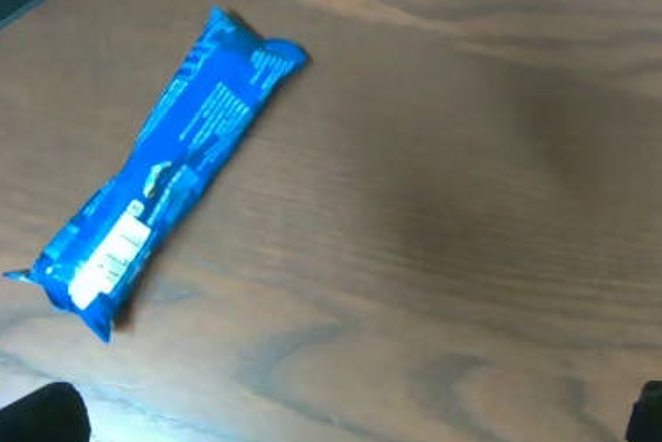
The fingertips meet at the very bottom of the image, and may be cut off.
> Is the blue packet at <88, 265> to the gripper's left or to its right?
left
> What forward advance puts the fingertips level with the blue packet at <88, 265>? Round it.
16 cm
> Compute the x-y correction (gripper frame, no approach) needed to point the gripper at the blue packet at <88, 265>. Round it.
left by 12 cm; down by 6 cm
